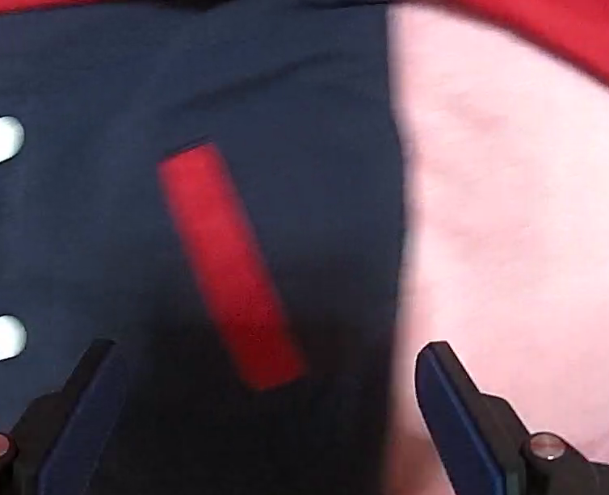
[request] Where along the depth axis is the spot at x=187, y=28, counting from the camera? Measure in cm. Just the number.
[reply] 16.3
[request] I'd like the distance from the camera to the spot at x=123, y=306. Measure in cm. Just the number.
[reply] 15.4
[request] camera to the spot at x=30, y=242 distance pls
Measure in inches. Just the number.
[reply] 6.1
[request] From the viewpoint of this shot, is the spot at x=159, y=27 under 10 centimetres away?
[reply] nope
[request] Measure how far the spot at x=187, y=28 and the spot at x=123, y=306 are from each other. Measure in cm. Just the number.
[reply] 10.0
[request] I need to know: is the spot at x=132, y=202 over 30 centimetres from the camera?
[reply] nope
